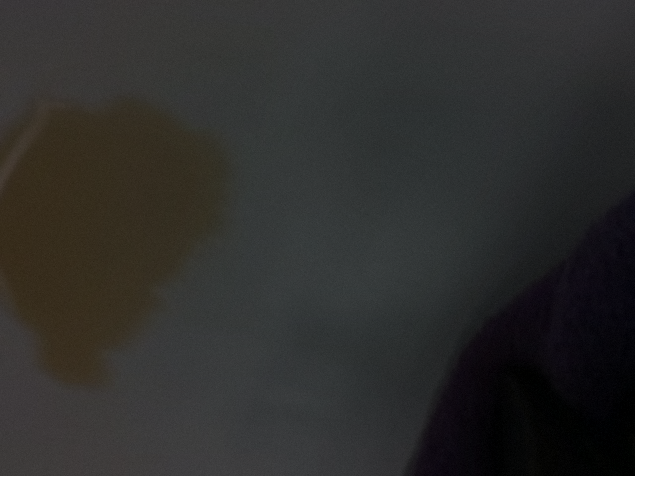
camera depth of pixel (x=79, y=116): 13.7 cm
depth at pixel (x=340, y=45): 12.8 cm
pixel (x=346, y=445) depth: 13.9 cm
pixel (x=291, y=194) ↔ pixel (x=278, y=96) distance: 2.1 cm
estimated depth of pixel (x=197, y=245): 13.8 cm
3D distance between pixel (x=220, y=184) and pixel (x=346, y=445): 6.6 cm
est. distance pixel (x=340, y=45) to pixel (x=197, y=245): 5.4 cm
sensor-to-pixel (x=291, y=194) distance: 13.4 cm
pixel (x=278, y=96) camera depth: 13.1 cm
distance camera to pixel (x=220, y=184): 13.5 cm
